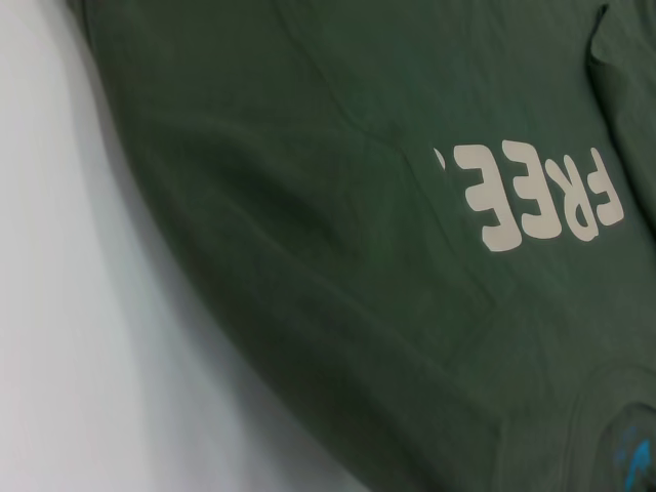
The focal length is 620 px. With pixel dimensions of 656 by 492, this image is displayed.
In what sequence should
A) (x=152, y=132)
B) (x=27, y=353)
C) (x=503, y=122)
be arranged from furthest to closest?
(x=503, y=122), (x=152, y=132), (x=27, y=353)

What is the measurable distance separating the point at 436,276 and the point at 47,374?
0.150 meters

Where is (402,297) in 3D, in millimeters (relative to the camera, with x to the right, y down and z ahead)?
(31, 18, 235)

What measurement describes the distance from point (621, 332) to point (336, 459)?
20.2 cm

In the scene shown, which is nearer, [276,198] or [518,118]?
[276,198]

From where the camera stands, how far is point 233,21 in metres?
0.222

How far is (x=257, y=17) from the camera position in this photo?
23.1 centimetres

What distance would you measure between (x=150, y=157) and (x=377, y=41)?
5.24 inches

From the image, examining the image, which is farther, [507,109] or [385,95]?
[507,109]

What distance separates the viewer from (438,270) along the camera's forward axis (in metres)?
0.254

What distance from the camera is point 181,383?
0.585 ft

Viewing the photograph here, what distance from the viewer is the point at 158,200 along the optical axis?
184 mm

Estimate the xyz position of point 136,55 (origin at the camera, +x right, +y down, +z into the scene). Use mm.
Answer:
(-56, -59, 190)

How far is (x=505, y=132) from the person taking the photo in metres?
0.321

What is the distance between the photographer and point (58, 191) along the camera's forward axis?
17.3 centimetres

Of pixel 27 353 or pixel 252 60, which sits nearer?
pixel 27 353

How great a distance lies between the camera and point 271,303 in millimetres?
192

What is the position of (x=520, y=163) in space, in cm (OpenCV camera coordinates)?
(10.2, -4.4, 32.1)

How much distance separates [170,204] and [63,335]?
0.047m

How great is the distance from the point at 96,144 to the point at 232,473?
103mm

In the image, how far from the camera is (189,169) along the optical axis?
0.620 ft

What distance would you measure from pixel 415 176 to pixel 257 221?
0.091 meters

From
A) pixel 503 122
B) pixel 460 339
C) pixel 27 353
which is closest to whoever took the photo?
pixel 27 353
